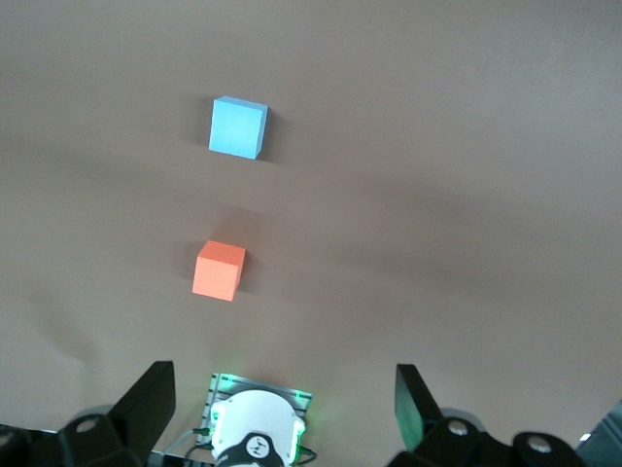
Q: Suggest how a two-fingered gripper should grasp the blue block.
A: Grip two opposite sides gently
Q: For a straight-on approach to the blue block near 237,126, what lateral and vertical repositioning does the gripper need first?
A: left 7.9 cm, then up 15.7 cm
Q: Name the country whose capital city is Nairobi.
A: Nairobi is the capital of Kenya.
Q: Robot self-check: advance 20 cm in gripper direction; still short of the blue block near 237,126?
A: yes
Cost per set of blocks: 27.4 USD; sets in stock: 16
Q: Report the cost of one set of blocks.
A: 27.4 USD
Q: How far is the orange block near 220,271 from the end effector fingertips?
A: 40.5 cm
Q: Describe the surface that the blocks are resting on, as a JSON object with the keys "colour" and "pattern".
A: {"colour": "greyish brown", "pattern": "plain"}
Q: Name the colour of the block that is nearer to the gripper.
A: Orange
